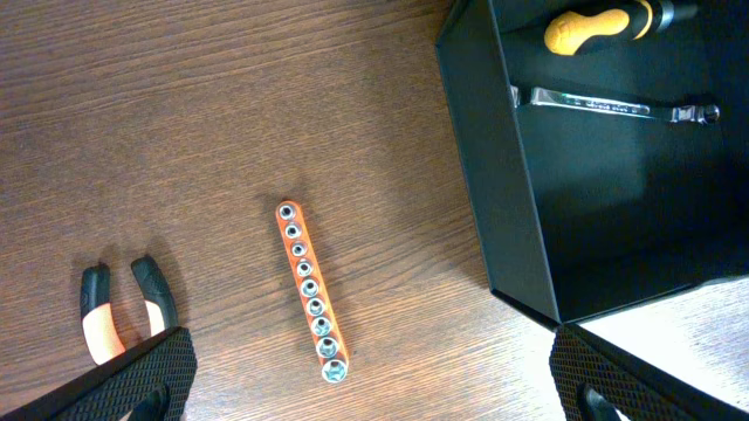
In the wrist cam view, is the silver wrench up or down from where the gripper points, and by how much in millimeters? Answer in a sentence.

In gripper coordinates, the vertical delta from the gripper's pointing axis to the silver wrench is 14 millimetres up.

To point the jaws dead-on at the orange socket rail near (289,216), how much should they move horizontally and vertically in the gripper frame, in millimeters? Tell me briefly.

The gripper should go 54 millimetres left and 37 millimetres down.

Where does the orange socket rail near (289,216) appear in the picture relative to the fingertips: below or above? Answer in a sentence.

In the picture, the orange socket rail near (289,216) is above the fingertips.

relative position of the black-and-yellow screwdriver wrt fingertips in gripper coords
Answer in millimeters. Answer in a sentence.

Relative to the gripper's fingertips, the black-and-yellow screwdriver is positioned 148 millimetres right, 74 millimetres up and 198 millimetres forward.

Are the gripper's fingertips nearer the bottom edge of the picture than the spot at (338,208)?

Yes.

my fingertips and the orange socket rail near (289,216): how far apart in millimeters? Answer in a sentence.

The separation between the fingertips and the orange socket rail measures 158 millimetres.

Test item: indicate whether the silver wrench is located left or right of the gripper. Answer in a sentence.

The lateral correction needed for the silver wrench is to the right.

